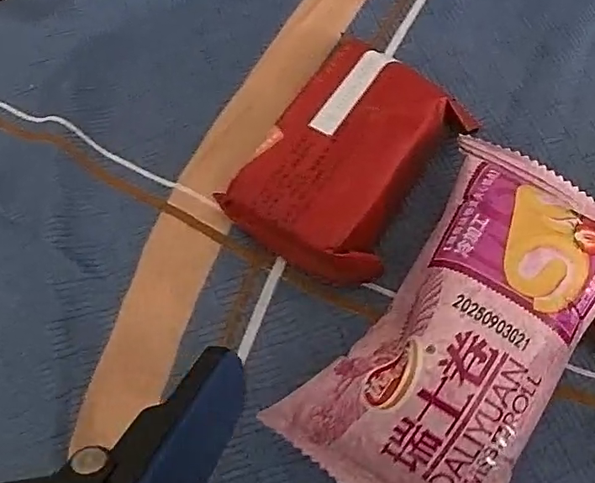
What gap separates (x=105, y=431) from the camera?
0.151 metres

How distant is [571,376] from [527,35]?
0.415 ft

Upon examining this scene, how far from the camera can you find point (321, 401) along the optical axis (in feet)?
0.378

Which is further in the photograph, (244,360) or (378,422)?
(244,360)

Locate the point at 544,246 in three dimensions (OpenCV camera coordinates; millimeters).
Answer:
(58, 2, 112)

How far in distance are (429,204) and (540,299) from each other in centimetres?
5.8

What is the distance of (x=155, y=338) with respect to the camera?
159mm

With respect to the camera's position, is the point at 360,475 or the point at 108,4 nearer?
the point at 360,475

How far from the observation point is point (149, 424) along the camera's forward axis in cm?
8.4

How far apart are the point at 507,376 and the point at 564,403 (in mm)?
44

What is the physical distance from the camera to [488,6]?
0.178 metres

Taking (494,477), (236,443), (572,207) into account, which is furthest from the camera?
(236,443)

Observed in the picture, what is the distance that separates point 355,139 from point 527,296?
0.215 feet

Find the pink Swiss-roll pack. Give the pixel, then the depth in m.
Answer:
[445, 348], 0.106 m

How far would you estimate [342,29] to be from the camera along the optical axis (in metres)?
0.186

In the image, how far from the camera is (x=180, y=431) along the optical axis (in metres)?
0.084

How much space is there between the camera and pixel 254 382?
14.9 centimetres

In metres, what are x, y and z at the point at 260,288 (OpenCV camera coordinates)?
(-0.011, 0.014, 0.158)
